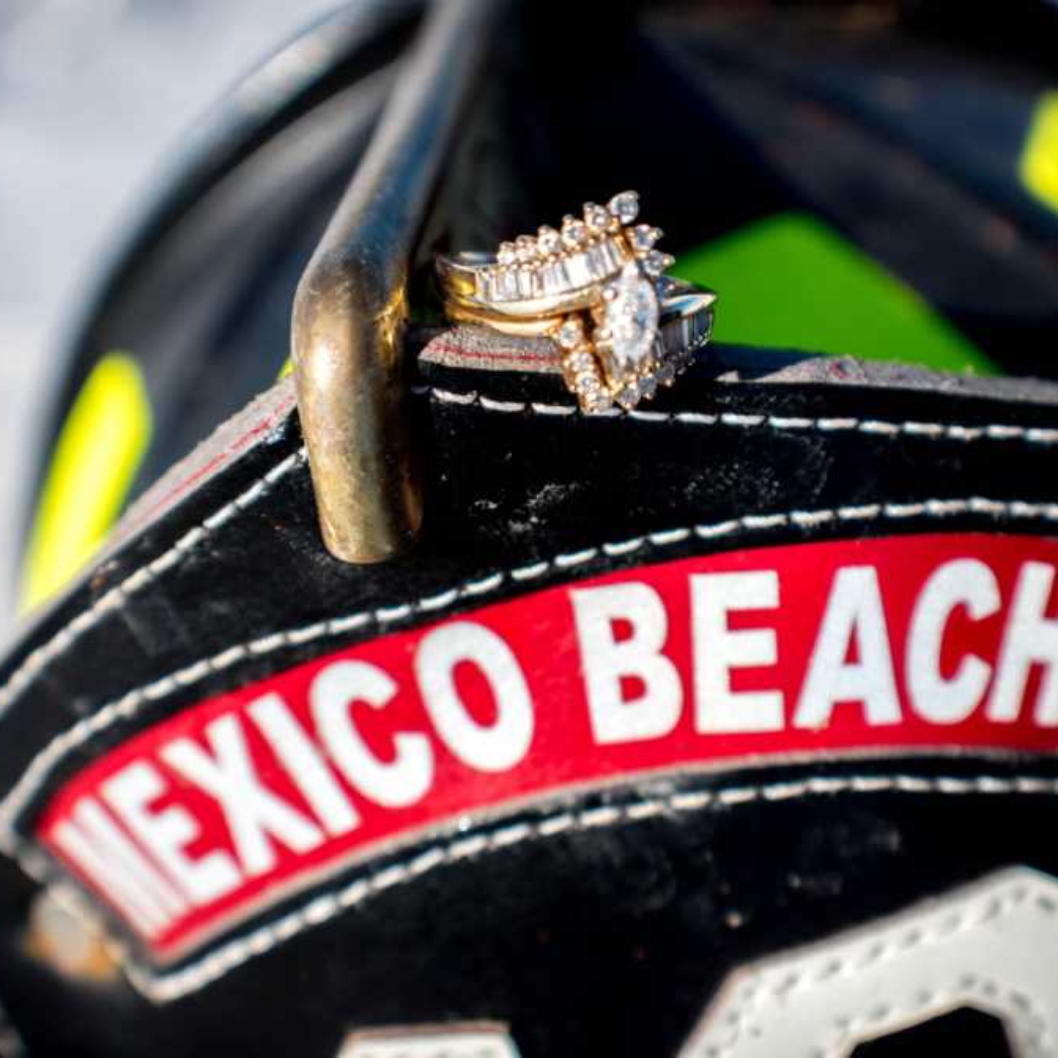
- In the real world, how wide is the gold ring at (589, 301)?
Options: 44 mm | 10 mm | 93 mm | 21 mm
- 21 mm
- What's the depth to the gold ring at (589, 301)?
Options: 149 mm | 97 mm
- 149 mm
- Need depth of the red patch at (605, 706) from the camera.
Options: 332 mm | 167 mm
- 167 mm
